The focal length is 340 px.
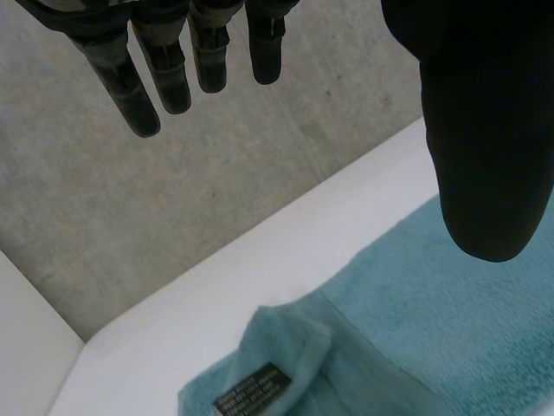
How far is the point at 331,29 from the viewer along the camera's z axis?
2.228 feet

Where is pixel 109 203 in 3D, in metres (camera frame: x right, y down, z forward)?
(-0.310, -0.014, 0.623)

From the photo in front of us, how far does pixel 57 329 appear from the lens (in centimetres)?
58.5

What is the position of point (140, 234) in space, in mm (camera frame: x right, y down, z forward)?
(-262, 45, 646)

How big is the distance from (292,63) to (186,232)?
39.3 cm

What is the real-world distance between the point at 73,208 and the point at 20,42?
0.924 ft

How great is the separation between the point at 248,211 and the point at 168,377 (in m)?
0.366

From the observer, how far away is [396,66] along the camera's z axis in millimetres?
728

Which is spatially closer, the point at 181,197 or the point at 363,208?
the point at 363,208

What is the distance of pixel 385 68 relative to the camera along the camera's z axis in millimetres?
722

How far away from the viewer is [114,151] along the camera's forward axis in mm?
612

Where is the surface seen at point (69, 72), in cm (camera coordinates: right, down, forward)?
(-35.5, -23.6, 57.4)

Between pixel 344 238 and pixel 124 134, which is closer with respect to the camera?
pixel 344 238

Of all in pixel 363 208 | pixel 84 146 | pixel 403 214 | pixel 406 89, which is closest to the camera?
pixel 403 214

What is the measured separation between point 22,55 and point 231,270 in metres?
0.494

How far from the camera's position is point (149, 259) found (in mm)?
658

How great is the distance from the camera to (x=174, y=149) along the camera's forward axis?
638 millimetres

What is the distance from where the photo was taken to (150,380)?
400 millimetres

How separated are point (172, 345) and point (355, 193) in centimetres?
36.8

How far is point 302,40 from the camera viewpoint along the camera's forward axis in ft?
2.189

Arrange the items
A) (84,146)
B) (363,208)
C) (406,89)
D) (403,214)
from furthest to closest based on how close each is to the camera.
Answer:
1. (406,89)
2. (84,146)
3. (363,208)
4. (403,214)

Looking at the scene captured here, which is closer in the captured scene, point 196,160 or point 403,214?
point 403,214

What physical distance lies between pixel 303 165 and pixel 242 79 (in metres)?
0.206
